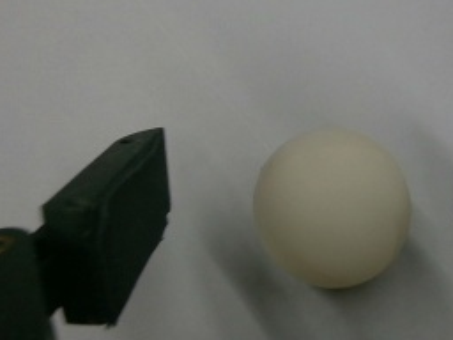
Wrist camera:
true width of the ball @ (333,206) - 3.7 cm
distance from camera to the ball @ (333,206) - 8.5 cm
